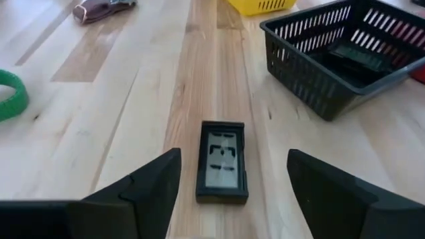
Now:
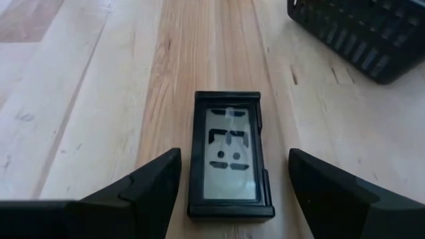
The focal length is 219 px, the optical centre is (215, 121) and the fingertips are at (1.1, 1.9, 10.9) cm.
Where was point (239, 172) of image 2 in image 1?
[228, 172]
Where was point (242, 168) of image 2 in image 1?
[230, 169]
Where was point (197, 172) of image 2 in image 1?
[202, 170]
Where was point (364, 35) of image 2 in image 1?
[311, 89]
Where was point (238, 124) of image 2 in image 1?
[228, 142]
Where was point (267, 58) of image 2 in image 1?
[252, 101]
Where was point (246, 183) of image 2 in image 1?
[232, 178]
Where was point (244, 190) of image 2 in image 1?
[230, 182]
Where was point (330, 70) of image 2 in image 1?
[295, 111]
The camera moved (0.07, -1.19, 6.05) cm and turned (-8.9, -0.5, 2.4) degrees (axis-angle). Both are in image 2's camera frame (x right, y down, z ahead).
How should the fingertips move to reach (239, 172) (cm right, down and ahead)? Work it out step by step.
Match in image 1: (228, 172)
Lens distortion: small
Corrected for the turn = (228, 172) rotated by (8.9, 0.5, -2.4) degrees = (231, 137)
Parallax in y = 137 − 172 = -35 px
Pixels from centre = 137 − 121 = 16 px
Depth = (focal length × move down − pixels from centre × move ahead) / parallax = (219 × (-1.19) − 16 × 6.05) / (-35) = (-260.61 − 96.8) / (-35) = -357.41 / (-35) = 10.2 cm
Right of the camera = (x − centre x) × depth / focal length = (239 − 215) × 10.2 / 219 = 1.1 cm
Down from the camera = (y − centre y) × depth / focal length = (172 − 121) × 10.2 / 219 = 2.4 cm
Offset = (right, down, depth) − fingertips = (1.1, 2.4, 10.2) − (1.1, 1.9, 10.9) = (0.0, 0.5, -0.7) cm
Is that point where the fingertips would close? yes
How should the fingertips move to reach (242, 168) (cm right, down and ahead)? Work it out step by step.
Match in image 1: (230, 169)
Lens distortion: small
Corrected for the turn = (230, 169) rotated by (8.9, 0.5, -2.4) degrees = (233, 134)
Parallax in y = 134 − 168 = -34 px
Pixels from centre = 134 − 121 = 13 px
Depth = (focal length × move down − pixels from centre × move ahead) / parallax = (219 × (-1.19) − 13 × 6.05) / (-34) = (-260.61 − 78.65) / (-34) = -339.26 / (-34) = 10.0 cm
Right of the camera = (x − centre x) × depth / focal length = (242 − 215) × 10.0 / 219 = 1.2 cm
Down from the camera = (y − centre y) × depth / focal length = (168 − 121) × 10.0 / 219 = 2.1 cm
Offset = (right, down, depth) − fingertips = (1.2, 2.1, 10.0) − (1.1, 1.9, 10.9) = (0.1, 0.2, -0.9) cm
Is that point where the fingertips would close? yes
